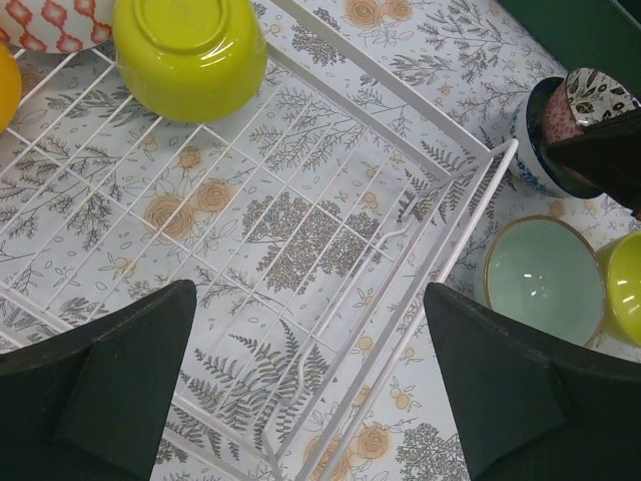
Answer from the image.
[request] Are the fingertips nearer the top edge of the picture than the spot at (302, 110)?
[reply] No.
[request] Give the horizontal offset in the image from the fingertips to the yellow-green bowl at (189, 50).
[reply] 7.8 cm left.
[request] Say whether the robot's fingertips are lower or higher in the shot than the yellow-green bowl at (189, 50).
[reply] Lower.
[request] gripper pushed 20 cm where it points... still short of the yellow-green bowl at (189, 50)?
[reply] No.
